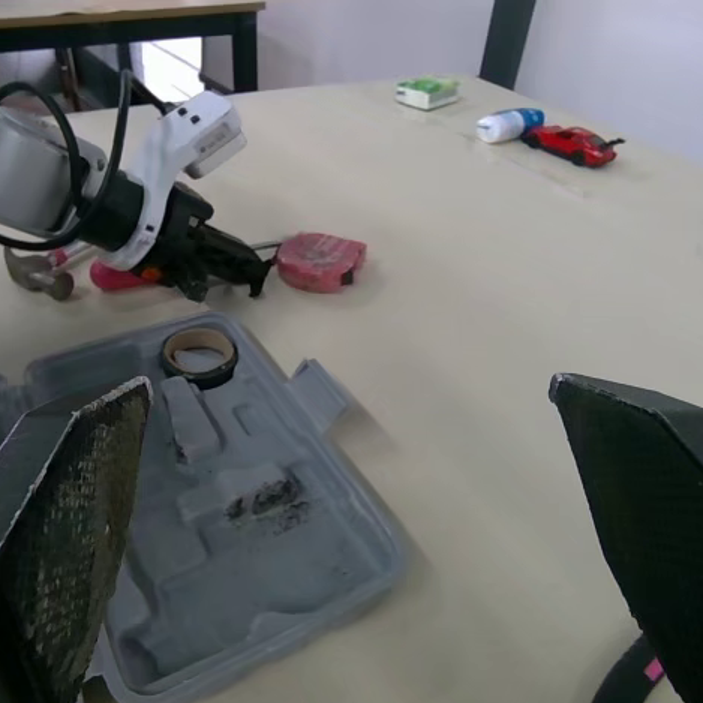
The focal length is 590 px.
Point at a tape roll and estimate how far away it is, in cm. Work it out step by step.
Location: (200, 370)
Endpoints: (161, 357), (237, 357)
Size in pixels = 237 − 161 = 76 px
Real size ≈ 4.2 cm
Depth = focal length × real size / size in pixels = 590 × 4.2 / 76 = 32.6 cm
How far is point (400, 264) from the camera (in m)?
0.47
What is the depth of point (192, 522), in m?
0.25
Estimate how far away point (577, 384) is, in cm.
9.5
